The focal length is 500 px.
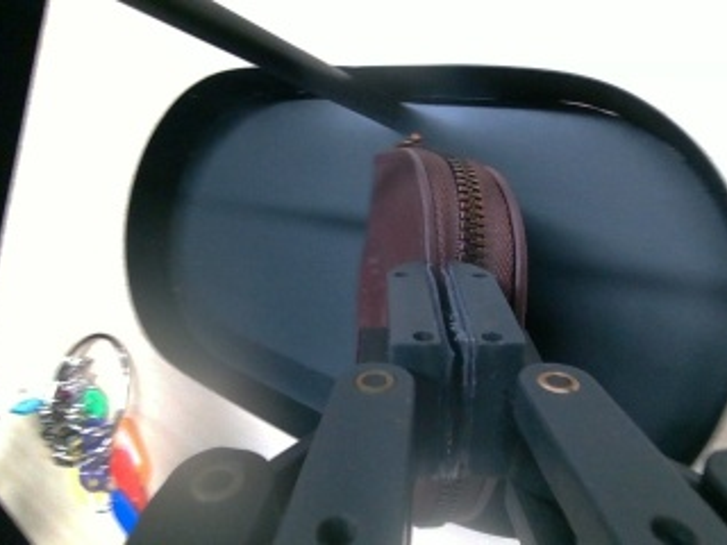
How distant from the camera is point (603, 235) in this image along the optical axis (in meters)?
0.17

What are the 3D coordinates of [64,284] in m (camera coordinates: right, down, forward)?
(-0.227, 0.010, 0.388)

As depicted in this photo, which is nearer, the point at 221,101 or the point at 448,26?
the point at 448,26

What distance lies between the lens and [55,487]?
1.245ft

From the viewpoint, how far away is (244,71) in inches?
9.61

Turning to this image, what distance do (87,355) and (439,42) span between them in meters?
0.32

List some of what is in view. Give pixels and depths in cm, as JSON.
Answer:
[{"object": "pouch", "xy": [446, 214], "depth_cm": 13.6}, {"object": "tray", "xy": [614, 228], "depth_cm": 16.3}]

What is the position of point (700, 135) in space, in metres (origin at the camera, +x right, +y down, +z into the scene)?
(0.109, -0.044, 0.152)

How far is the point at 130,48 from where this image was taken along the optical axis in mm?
355

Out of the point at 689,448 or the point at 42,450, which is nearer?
the point at 689,448

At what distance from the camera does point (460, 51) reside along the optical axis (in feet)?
0.67

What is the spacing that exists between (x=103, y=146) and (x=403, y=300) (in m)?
0.35

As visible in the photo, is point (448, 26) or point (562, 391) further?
point (448, 26)

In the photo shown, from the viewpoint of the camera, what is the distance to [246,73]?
246 mm

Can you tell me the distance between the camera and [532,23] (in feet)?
0.61

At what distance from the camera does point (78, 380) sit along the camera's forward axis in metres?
0.36

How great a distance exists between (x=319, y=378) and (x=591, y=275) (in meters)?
0.13

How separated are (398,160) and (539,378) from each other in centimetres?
10.7
